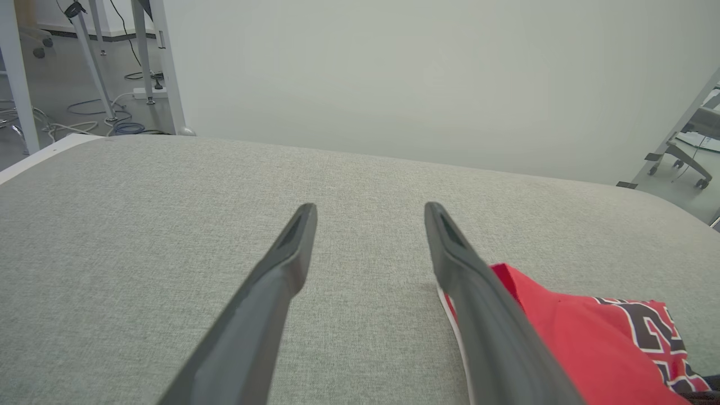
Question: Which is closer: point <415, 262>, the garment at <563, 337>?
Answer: The garment at <563, 337>

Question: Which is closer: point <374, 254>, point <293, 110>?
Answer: Point <374, 254>

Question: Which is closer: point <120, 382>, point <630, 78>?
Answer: Point <120, 382>

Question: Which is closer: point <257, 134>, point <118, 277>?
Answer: Point <118, 277>

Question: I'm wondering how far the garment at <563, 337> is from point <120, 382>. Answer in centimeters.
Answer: 28.7 cm

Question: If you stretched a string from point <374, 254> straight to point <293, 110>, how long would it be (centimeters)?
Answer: 49.1 cm

